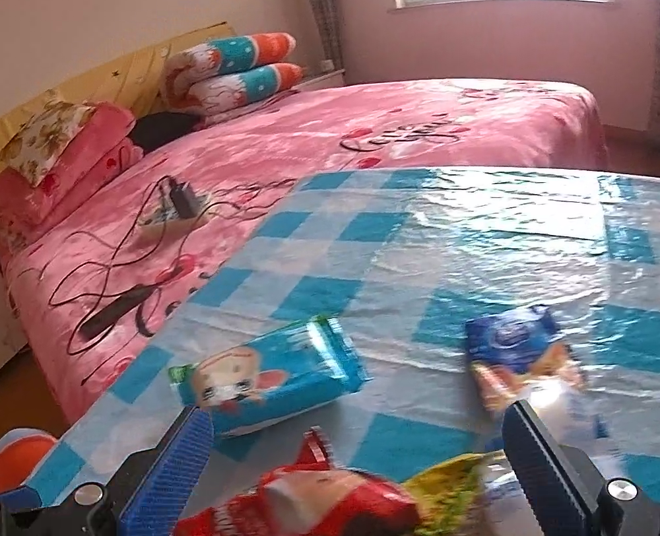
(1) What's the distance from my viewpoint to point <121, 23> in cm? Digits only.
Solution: 180.6
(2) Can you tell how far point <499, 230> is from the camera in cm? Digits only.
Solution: 32.6
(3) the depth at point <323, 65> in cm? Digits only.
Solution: 275.7
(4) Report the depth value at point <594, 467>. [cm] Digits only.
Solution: 6.8
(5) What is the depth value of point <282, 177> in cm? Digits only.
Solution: 88.2
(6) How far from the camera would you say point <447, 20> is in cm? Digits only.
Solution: 221.5
